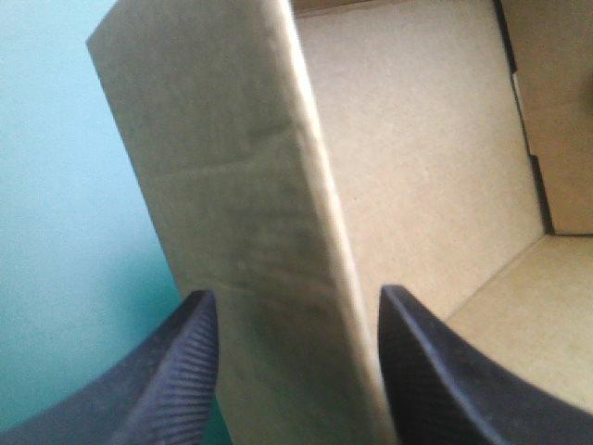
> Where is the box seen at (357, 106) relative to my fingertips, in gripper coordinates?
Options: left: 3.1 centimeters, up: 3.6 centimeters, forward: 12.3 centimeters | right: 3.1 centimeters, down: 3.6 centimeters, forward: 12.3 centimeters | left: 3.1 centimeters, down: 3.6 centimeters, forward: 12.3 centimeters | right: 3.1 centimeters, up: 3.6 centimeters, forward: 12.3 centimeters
right: 3.1 centimeters, up: 3.6 centimeters, forward: 12.3 centimeters
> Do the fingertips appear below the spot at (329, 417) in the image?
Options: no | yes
no
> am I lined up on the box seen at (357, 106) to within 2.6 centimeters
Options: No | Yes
No
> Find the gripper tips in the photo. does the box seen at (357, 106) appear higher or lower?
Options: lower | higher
higher
